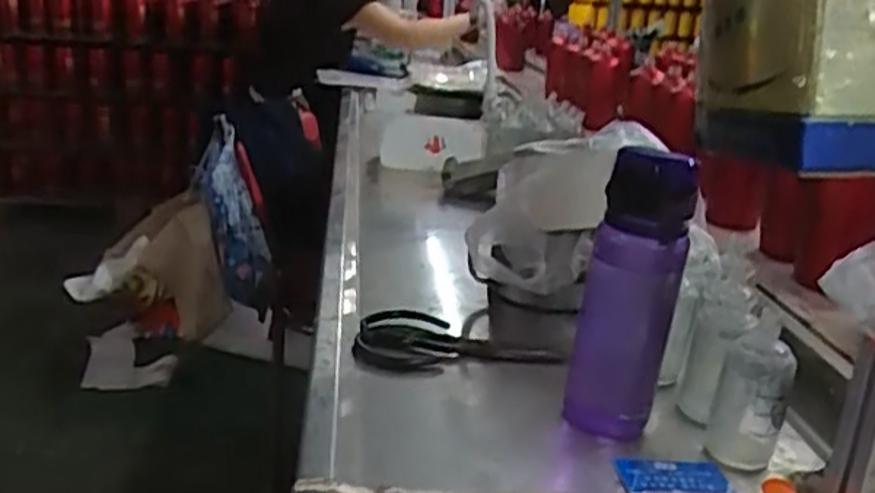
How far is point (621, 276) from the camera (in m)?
0.626
